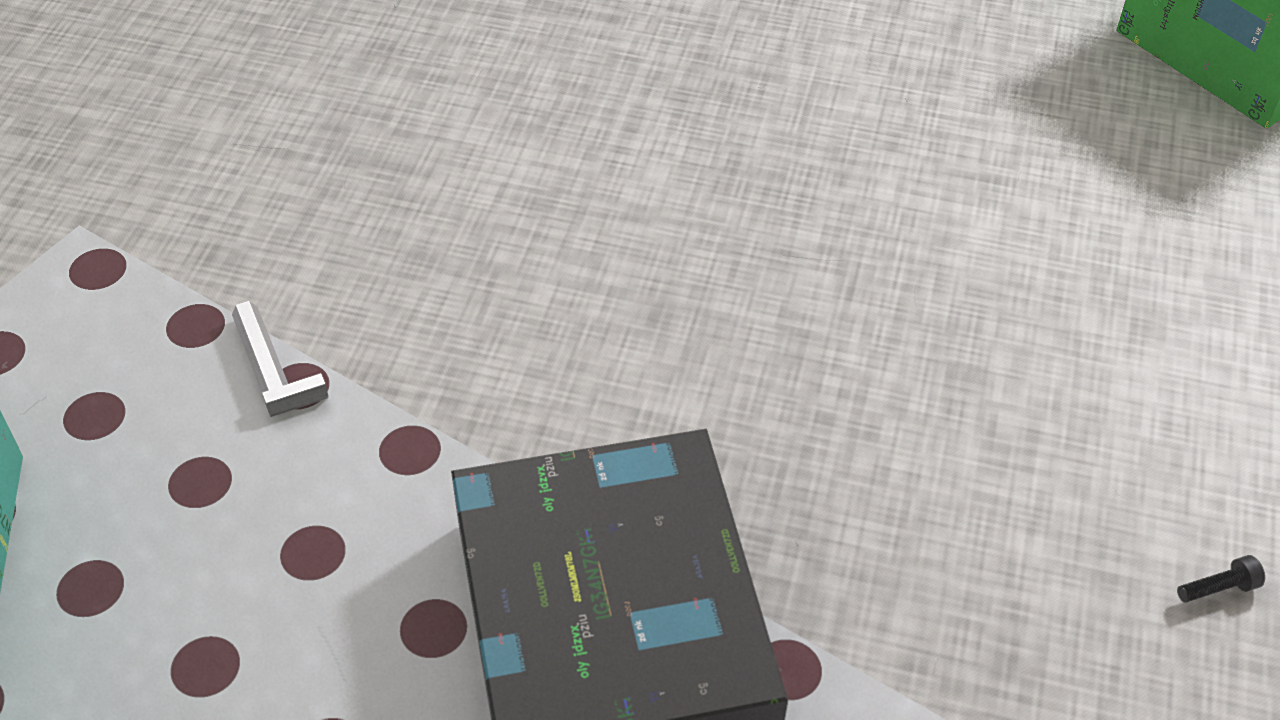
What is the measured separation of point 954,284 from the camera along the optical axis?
0.519 meters

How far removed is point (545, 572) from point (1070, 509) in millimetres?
159

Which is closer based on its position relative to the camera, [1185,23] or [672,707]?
[672,707]

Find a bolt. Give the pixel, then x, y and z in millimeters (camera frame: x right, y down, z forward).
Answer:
(1237, 575), at (166, 60, 441)

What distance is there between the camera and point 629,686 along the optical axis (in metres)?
0.392

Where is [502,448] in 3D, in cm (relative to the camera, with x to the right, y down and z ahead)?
(-4.1, 2.7, 47.5)

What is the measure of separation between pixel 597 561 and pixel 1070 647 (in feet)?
0.436

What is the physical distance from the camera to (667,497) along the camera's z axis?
0.429 m

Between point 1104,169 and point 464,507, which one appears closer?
point 464,507

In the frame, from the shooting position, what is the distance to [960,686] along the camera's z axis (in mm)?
426

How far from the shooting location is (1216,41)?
56.6 centimetres

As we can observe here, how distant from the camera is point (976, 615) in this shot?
440 millimetres

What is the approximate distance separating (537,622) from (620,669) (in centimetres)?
2.5

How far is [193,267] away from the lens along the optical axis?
20.47 inches

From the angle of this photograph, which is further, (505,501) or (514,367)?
(514,367)

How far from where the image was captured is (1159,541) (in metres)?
0.456

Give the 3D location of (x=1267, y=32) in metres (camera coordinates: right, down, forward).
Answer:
(0.216, -0.113, 0.546)

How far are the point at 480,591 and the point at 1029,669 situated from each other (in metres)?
0.150
